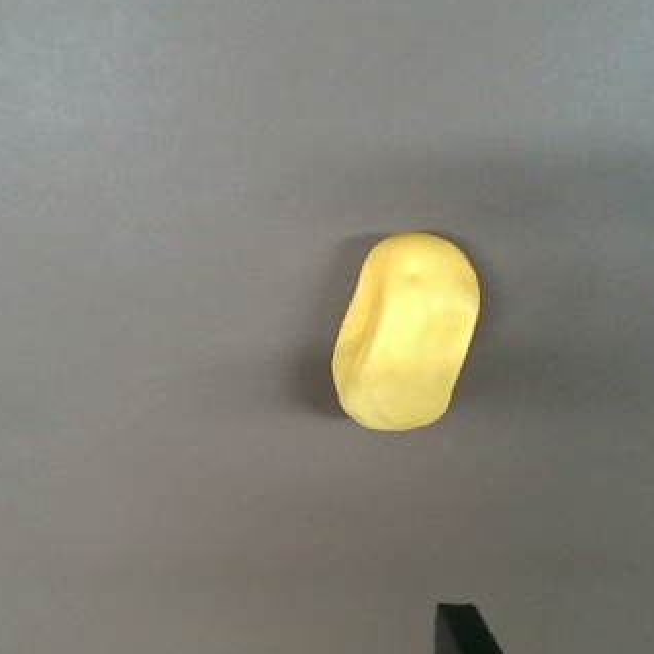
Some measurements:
From this photo, how wide is the potato located at 413,311?
A: 2.6 cm B: 5.4 cm C: 3.7 cm
B: 5.4 cm
The potato located at 413,311 — real length?
A: 4.0 cm B: 8.6 cm C: 40.6 cm D: 18.7 cm
B: 8.6 cm
How far is the potato located at 413,311 from me, looking through this camera?
A: 21.0 cm B: 32.7 cm
B: 32.7 cm
